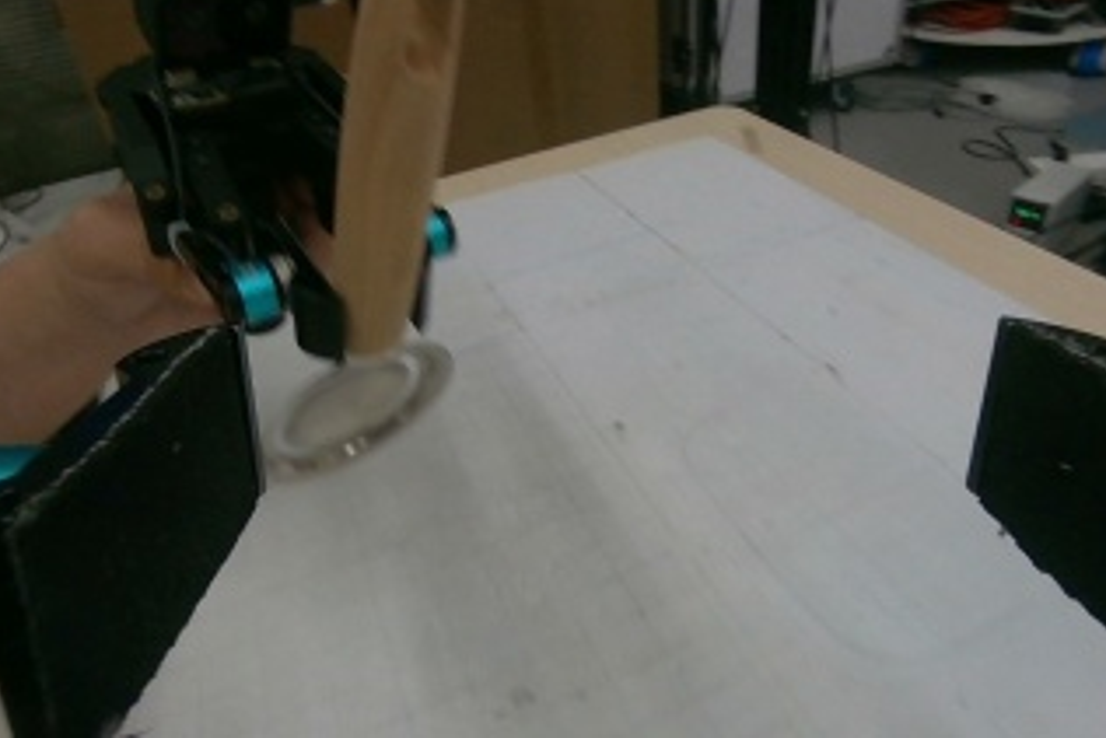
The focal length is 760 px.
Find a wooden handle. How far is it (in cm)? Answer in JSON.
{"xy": [404, 40], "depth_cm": 12.5}
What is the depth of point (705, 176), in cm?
60.9
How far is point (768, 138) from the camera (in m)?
0.71
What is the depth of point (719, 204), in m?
0.57
